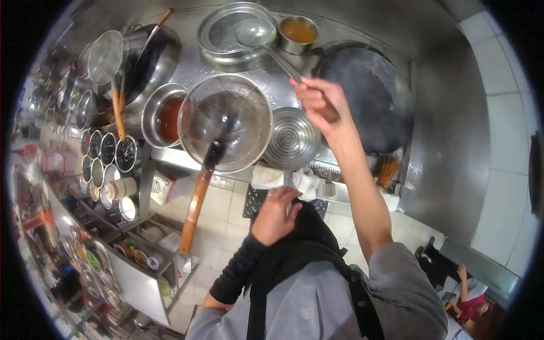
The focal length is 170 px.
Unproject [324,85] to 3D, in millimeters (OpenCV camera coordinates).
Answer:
(87, -162, 281)

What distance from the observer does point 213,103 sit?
48.4 centimetres

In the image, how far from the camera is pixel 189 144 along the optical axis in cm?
50.7

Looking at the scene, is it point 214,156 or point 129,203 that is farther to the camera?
point 129,203

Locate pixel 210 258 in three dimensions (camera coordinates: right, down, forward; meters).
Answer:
(-0.697, 0.877, 1.580)

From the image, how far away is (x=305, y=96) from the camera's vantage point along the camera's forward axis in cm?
28.9

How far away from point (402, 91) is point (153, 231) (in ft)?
6.746

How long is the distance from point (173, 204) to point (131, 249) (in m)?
0.630

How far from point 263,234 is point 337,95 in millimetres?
305

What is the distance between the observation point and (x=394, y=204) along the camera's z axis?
72.7 cm

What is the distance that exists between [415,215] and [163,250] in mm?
1790

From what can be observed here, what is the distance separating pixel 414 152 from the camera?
0.710 metres

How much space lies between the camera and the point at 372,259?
0.941 ft

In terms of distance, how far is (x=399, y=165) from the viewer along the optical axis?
2.526ft

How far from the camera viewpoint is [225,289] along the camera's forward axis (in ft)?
1.080

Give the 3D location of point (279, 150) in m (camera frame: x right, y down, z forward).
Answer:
(0.012, -0.097, 0.700)

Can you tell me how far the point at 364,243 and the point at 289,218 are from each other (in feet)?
0.602

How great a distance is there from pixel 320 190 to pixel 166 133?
2.457 ft

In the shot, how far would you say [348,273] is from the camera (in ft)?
0.880

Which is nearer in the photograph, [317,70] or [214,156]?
[214,156]
